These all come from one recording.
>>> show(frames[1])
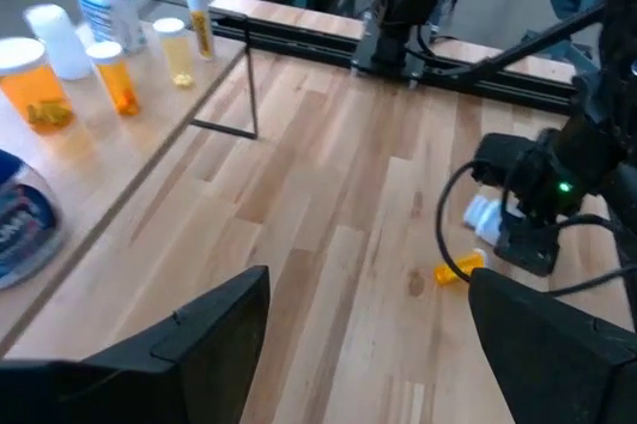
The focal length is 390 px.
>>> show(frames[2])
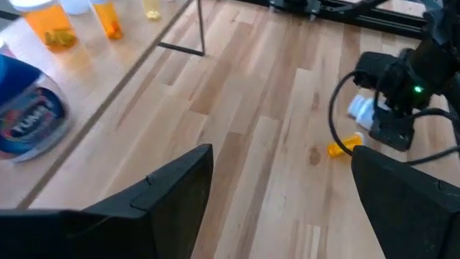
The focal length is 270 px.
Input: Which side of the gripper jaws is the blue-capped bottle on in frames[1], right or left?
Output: left
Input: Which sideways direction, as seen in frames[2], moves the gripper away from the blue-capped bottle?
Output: right
